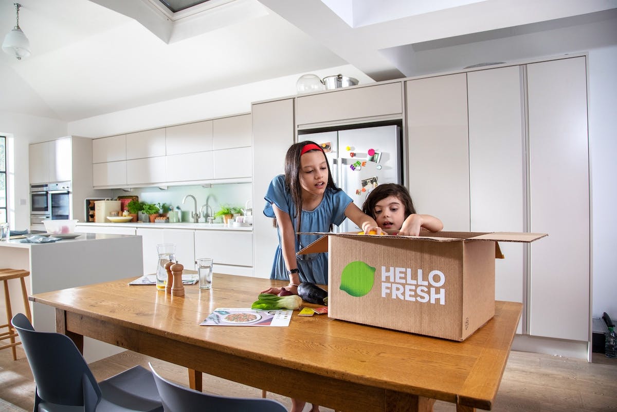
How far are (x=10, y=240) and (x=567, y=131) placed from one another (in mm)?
4127

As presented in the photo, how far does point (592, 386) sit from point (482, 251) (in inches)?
79.5

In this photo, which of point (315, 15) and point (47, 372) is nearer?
point (47, 372)

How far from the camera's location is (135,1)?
3.64 m

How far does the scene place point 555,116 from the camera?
9.22 ft

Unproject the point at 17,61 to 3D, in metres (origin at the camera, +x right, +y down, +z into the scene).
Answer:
(-3.82, -1.90, 5.21)

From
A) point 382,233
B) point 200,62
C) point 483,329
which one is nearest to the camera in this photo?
point 483,329

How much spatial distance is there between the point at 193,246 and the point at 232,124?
144cm

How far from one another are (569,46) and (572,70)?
2.01 ft

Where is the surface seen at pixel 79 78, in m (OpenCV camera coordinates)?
(-3.06, -1.71, 5.33)

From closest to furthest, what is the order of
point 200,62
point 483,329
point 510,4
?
1. point 483,329
2. point 510,4
3. point 200,62

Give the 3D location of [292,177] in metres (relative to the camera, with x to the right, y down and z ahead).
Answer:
(-0.07, -0.12, 1.70)

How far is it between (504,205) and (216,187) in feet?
11.1

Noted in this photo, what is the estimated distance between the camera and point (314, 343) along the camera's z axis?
3.23 feet

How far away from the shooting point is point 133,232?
5113 millimetres

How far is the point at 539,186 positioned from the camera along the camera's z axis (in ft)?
9.36

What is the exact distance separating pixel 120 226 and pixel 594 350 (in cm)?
520

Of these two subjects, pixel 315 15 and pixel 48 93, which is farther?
pixel 48 93

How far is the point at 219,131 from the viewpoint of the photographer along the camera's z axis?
4.59m

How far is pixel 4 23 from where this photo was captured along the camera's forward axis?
436 cm

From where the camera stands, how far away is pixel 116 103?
576cm

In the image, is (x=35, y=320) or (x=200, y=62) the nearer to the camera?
(x=35, y=320)

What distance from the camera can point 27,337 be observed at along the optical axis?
117 cm
